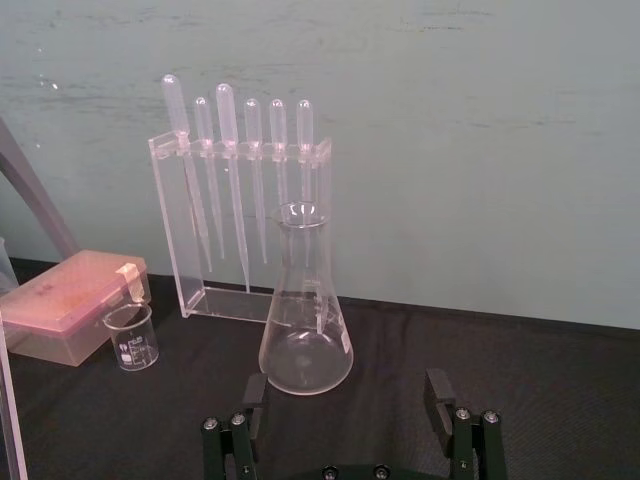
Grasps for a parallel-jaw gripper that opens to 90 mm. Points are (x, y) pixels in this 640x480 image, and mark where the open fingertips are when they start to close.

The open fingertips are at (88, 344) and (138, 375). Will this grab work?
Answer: No

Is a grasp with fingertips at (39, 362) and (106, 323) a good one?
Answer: No

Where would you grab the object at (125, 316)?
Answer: [[100, 352], [168, 329]]

